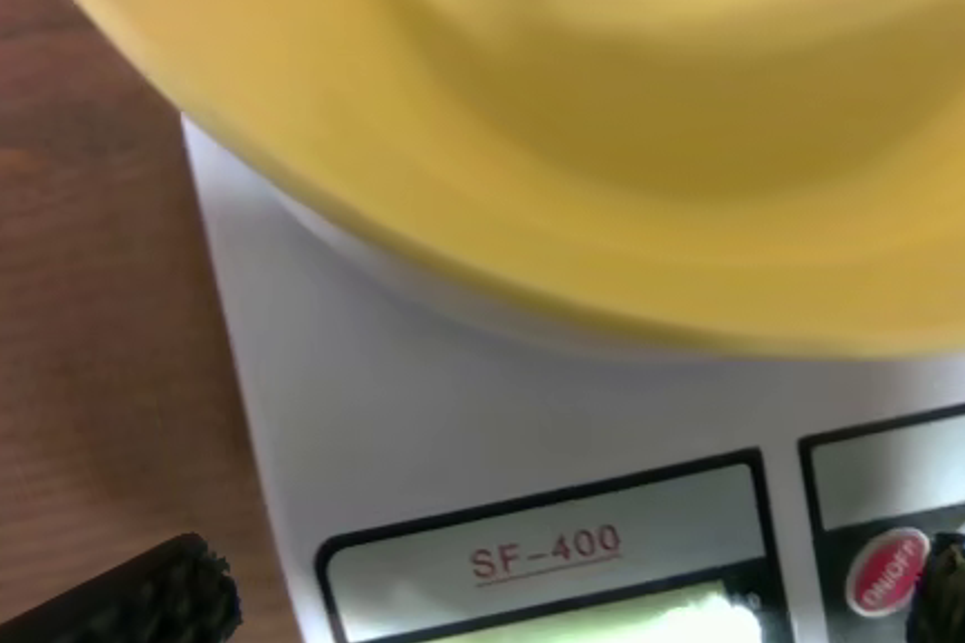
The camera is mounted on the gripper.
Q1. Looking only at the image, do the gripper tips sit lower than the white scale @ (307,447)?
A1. Yes

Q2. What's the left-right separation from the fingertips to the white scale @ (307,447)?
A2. Left 39 millimetres

